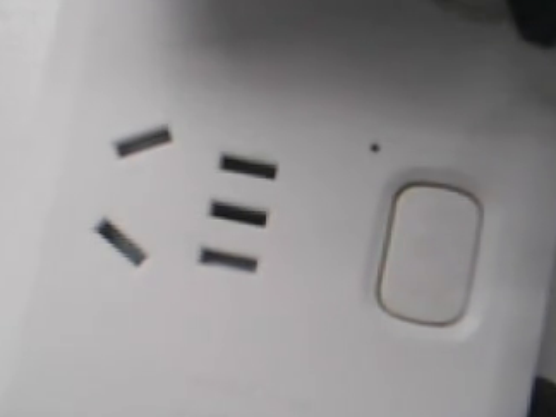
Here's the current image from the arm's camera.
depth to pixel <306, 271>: 0.111 m
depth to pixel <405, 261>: 0.112 m
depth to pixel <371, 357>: 0.110 m
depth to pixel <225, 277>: 0.110 m
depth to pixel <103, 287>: 0.112 m
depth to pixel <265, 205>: 0.112 m
